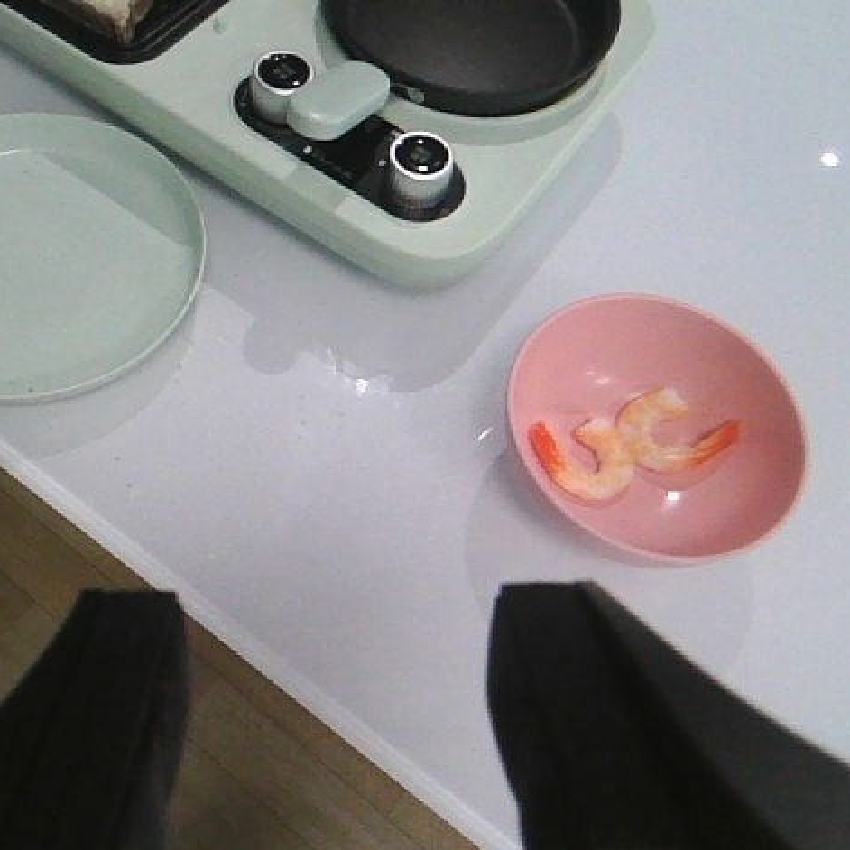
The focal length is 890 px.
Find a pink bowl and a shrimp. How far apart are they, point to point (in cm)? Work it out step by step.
Pink bowl: pixel (753, 497), depth ≈ 40.2 cm
Shrimp: pixel (634, 439), depth ≈ 43.6 cm
Difference across the image ≈ 4.8 cm
Depth difference = 43.6 − 40.2 = 3.4 cm
Distance = √(difference across the image² + depth difference²) = √(4.8² + 3.4²) = 5.9 cm
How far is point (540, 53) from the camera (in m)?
0.50
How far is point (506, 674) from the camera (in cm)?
10.0
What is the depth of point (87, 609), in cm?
9.9
